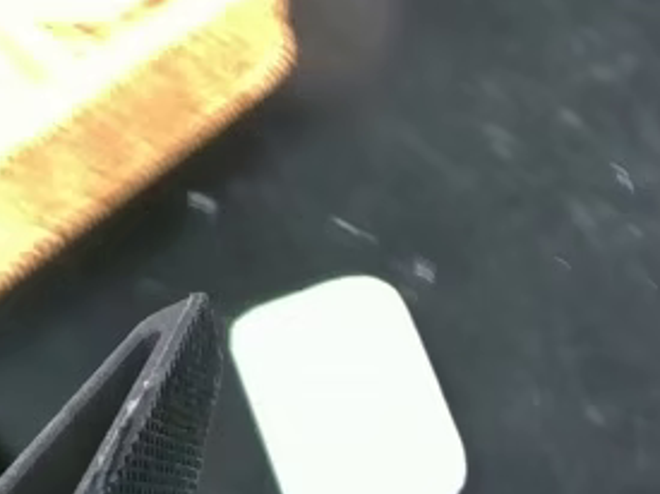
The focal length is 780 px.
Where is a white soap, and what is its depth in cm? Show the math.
Position in the image: (351, 413)
Endpoints: (261, 441), (435, 378)
Size in the image = √((435 - 261)² + (441 - 378)²) = 185 px
True size ≈ 6.6 cm
Distance = focal length · true size / size in the image = 780 · 6.6 / 185 = 27.8 cm
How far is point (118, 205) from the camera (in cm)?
29.7
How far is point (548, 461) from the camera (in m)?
0.294
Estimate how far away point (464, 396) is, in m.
0.296
